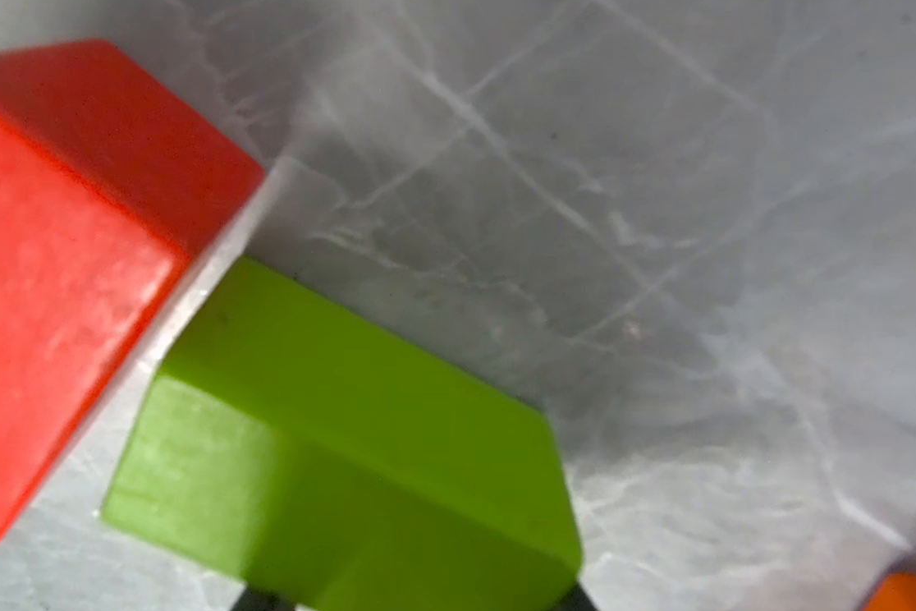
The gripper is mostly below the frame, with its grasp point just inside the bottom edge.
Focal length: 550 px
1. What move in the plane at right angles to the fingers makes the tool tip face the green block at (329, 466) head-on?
left by 0.8 centimeters / up by 3.4 centimeters
